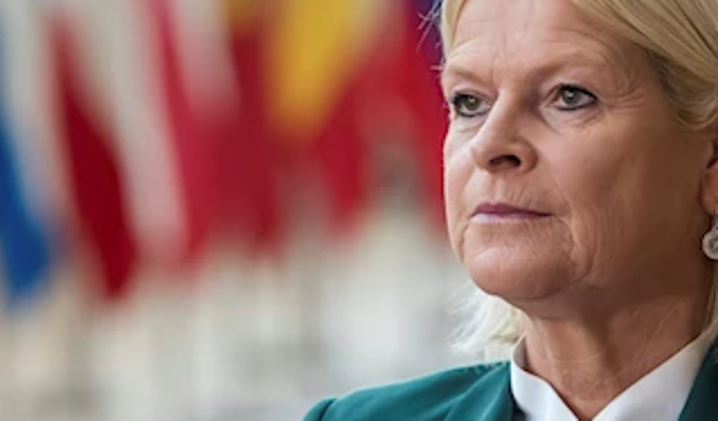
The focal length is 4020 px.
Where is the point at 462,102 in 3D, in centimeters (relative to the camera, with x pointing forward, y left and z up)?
(436, -11, 12)

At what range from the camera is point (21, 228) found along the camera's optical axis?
13.7 meters

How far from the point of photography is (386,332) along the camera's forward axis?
2067 centimetres

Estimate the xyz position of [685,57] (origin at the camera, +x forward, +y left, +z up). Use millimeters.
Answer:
(4237, -344, 162)

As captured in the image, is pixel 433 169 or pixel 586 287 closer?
pixel 586 287

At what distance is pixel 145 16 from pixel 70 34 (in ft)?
2.03

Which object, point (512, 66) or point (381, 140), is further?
point (381, 140)

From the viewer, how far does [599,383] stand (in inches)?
174

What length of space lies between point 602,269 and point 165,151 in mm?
10479

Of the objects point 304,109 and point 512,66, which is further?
point 304,109

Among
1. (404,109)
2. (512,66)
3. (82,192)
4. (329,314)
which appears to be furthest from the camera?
(329,314)

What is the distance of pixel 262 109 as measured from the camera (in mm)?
15626

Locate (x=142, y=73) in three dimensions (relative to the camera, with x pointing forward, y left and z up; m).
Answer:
(14.50, 0.78, 0.50)

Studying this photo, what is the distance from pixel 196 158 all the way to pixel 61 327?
10.2 ft

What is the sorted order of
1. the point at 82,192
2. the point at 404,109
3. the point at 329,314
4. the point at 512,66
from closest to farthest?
1. the point at 512,66
2. the point at 82,192
3. the point at 404,109
4. the point at 329,314

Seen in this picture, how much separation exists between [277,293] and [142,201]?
5.73 m

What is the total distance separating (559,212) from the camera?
165 inches

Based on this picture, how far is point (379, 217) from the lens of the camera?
71.9 ft

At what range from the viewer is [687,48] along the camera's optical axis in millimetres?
4241

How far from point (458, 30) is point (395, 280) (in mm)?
17349

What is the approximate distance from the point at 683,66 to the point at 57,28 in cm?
963

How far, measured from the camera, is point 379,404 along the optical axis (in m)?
4.77

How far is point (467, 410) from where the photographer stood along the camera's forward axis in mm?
4641
